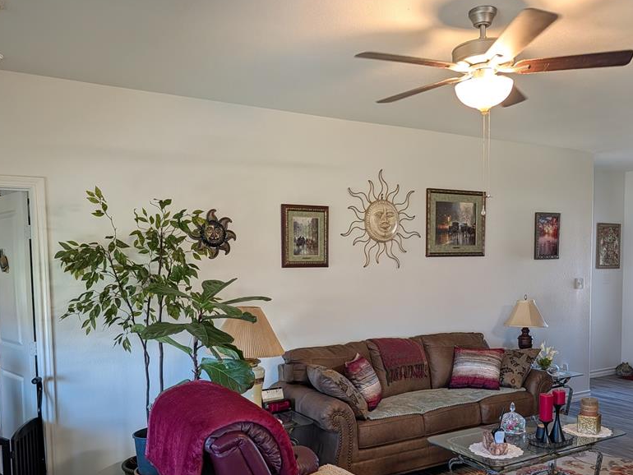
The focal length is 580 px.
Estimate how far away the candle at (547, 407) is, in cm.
358.7
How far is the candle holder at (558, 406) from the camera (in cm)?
360.3
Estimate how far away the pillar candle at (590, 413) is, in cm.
375.1
